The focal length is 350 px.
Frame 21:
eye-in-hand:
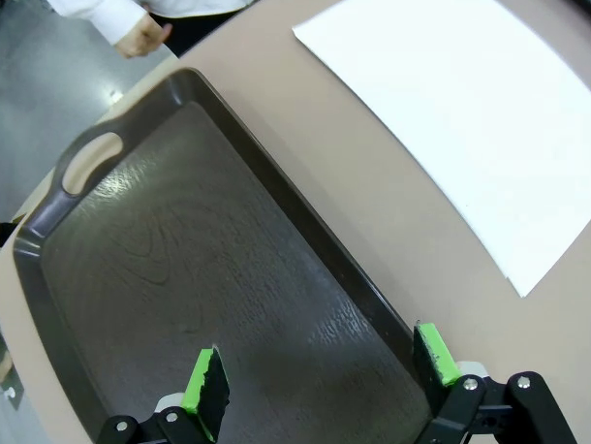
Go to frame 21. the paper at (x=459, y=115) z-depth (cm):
26.5
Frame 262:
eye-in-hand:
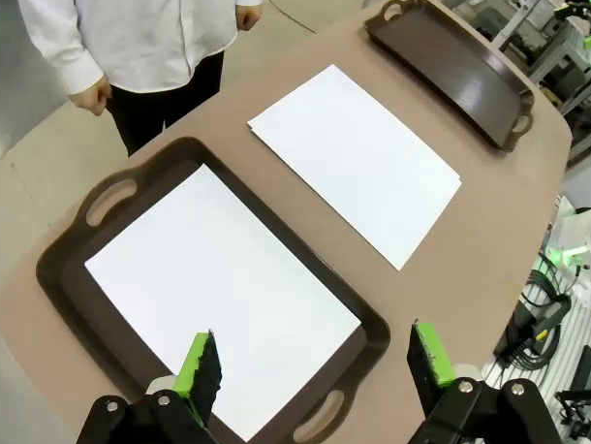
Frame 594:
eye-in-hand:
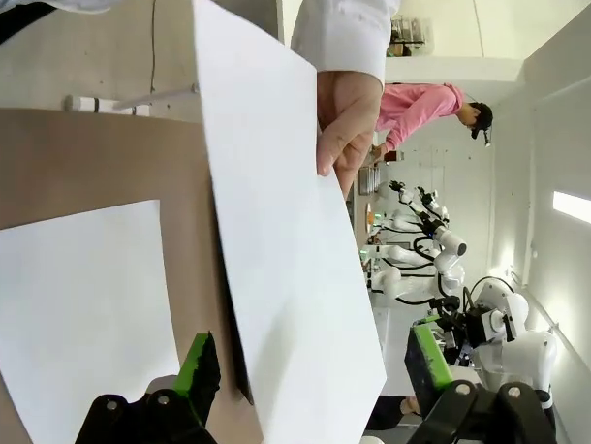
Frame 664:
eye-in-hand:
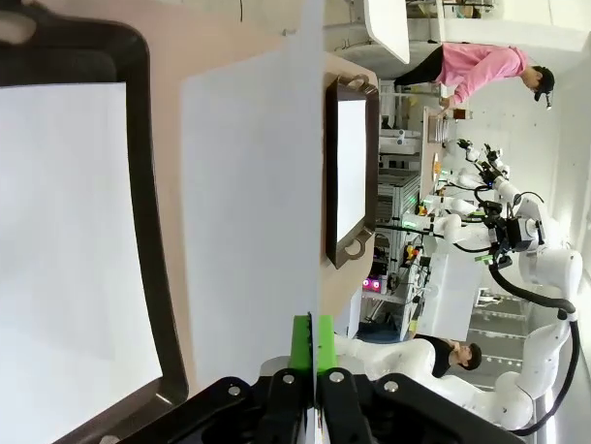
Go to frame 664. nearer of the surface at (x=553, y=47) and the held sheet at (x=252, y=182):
held sheet at (x=252, y=182)
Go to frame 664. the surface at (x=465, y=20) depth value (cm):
308.7
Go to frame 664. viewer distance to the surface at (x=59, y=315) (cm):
23.2
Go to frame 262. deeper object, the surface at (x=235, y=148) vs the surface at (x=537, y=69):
surface at (x=537, y=69)
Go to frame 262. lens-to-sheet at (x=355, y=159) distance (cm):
52.9
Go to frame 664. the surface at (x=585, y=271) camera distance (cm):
292.0
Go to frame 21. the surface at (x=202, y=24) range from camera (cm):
52.0
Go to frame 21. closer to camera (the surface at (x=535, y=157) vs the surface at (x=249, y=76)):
surface at (x=535, y=157)
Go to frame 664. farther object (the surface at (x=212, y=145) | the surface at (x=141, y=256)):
surface at (x=212, y=145)
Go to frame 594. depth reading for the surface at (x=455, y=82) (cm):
337.4
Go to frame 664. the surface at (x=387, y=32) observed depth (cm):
103.5
